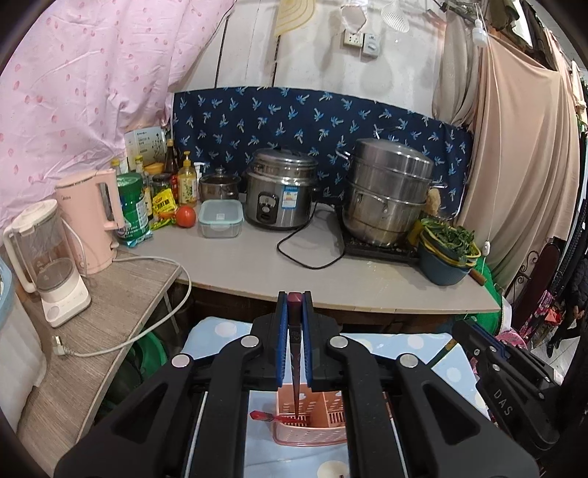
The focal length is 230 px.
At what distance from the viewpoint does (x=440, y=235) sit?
59.9 cm

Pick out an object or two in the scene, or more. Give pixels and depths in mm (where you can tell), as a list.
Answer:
- steel rice cooker (281, 187): 705 mm
- grey table (257, 264): 618 mm
- tall steel steamer pot (390, 191): 604 mm
- pink slotted plastic utensil basket (312, 419)
- red-handled utensil (263, 416): 145 mm

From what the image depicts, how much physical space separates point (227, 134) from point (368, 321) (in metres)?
0.95

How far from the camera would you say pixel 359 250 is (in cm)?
69.8

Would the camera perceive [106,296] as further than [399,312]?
No

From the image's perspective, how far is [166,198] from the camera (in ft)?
2.45

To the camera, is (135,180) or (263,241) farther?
(263,241)

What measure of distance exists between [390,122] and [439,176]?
13.10 inches

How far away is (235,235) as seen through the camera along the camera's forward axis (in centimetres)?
72.5

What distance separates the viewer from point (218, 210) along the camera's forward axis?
73.2cm

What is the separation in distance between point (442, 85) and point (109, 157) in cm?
149.4

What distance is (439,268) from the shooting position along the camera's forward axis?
0.60m

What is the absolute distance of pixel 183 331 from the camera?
2.178 feet

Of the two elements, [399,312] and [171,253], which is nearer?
[399,312]

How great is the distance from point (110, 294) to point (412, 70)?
145.4 centimetres

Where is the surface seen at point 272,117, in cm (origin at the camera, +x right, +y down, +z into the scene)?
(-9.6, -51.4, 85.7)

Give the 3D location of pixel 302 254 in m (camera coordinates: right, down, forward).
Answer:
(0.023, 0.050, 0.687)

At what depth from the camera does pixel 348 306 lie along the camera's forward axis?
0.53 m
